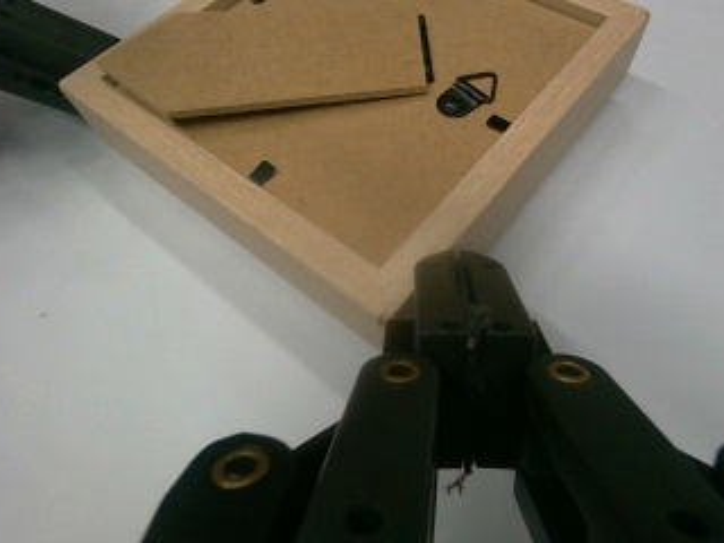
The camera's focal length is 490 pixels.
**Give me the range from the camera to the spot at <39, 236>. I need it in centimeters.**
15.9 cm.

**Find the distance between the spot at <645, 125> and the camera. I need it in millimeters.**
151 mm.

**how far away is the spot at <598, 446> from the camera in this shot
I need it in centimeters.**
5.4 cm.

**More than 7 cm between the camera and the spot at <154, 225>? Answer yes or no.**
Yes.

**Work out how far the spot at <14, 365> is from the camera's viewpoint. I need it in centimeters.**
13.8 cm.

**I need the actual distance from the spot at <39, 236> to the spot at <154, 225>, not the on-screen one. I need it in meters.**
0.036 m.

